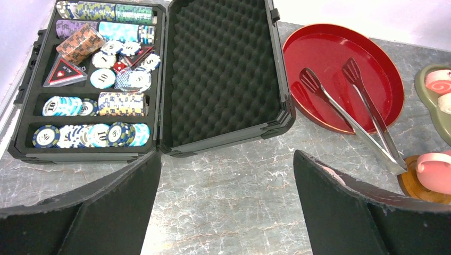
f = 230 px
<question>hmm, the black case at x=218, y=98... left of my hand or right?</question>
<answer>Left.</answer>
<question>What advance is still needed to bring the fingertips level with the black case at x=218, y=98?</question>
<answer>Roughly 18.9 cm.</answer>
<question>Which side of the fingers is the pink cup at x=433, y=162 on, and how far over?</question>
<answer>Right: 36.7 cm.</answer>
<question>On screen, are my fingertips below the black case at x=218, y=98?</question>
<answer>Yes.</answer>
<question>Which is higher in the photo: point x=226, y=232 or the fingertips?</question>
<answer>The fingertips.</answer>
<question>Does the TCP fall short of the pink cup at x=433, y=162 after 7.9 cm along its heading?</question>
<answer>Yes.</answer>
